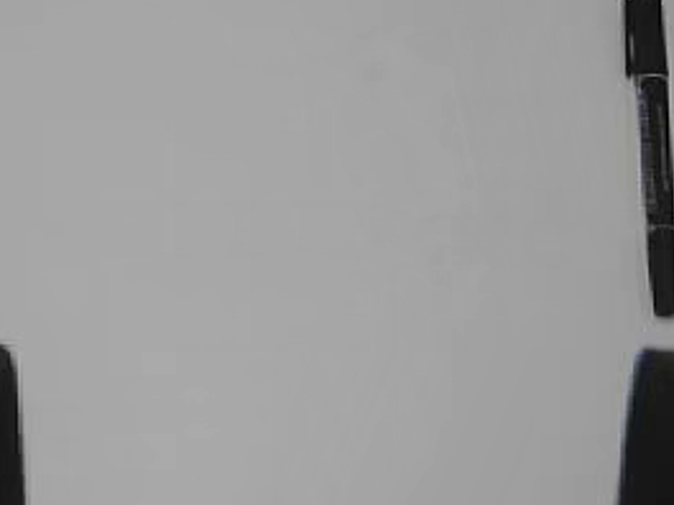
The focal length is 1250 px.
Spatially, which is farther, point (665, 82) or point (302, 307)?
point (665, 82)

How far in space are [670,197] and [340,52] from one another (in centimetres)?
12.7

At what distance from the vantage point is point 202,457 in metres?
0.371

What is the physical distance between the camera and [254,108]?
1.450 ft

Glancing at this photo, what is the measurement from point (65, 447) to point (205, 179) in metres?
0.102

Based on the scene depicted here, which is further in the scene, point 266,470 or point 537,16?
point 537,16

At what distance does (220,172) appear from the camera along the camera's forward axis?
1.400 feet

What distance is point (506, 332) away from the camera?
1.301 feet

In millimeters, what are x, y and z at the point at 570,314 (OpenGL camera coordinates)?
(73, -19, -401)

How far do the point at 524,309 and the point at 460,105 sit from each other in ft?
0.275

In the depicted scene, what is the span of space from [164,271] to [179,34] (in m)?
0.104

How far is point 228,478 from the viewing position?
1.208 ft

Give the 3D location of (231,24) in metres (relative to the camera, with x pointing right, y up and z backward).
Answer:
(-0.040, 0.085, -0.464)

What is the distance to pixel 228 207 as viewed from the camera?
0.419 m

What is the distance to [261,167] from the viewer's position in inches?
16.87

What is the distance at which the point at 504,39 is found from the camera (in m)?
0.463

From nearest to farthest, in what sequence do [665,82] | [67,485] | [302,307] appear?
1. [67,485]
2. [302,307]
3. [665,82]

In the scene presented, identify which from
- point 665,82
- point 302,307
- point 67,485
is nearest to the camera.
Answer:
point 67,485

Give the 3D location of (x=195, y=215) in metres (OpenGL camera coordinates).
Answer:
(-0.047, 0.012, -0.417)

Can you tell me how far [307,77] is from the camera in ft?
1.479

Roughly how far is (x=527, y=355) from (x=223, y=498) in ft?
0.333

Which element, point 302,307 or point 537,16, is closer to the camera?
point 302,307

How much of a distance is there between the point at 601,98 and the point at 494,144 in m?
0.045
